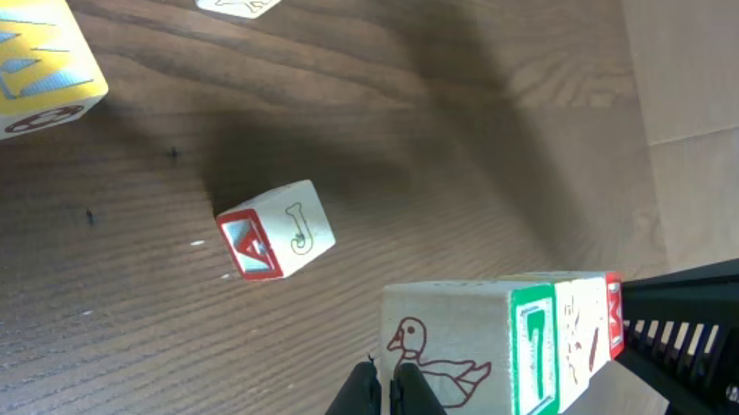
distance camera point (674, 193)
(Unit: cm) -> 78.6 centimetres
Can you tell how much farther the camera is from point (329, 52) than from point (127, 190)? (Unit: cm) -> 8.4 centimetres
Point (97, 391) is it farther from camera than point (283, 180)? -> no
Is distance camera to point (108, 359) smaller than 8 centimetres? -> no
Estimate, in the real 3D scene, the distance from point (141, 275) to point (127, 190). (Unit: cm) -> 3.1 centimetres
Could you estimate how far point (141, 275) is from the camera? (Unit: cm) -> 17.0 centimetres
